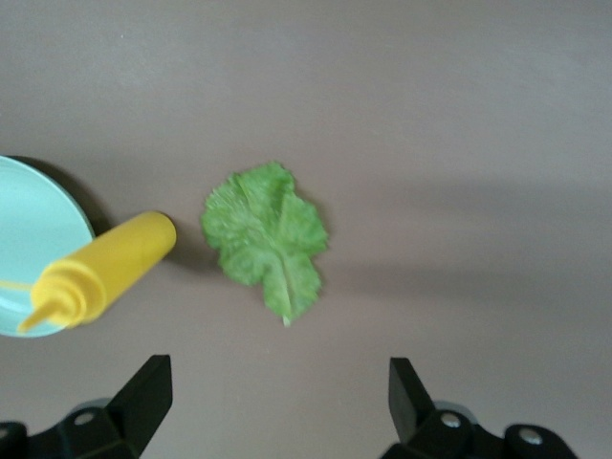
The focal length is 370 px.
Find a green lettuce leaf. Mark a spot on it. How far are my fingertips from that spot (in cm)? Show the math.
Where the fingertips would meet: pixel (284, 365), depth ≈ 16.4 cm
Green lettuce leaf: pixel (266, 233), depth ≈ 36.2 cm
Ahead = object depth - fingertip depth = 36.2 - 16.4 = 19.8 cm
Right of the fingertips ≈ -3.0 cm
Down from the fingertips ≈ -5.7 cm
Total distance = sqrt(ahead^2 + right^2 + down^2) = sqrt(19.8^2 + (-3.0)^2 + (-5.7)^2) = 20.8 cm
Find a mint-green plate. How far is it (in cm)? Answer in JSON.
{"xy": [45, 227], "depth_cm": 38.3}
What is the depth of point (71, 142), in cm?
35.9
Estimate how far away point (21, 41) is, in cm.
33.5
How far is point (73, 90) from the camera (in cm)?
34.4
